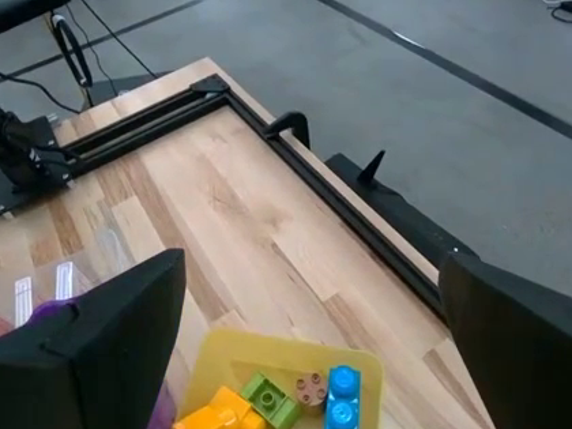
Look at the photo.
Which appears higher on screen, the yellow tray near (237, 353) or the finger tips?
The finger tips are higher in the frame.
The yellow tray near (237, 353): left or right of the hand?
Hmm, left.
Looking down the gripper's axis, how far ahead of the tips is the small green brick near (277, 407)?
249 millimeters ahead.
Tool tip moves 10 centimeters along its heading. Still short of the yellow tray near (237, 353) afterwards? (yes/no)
yes
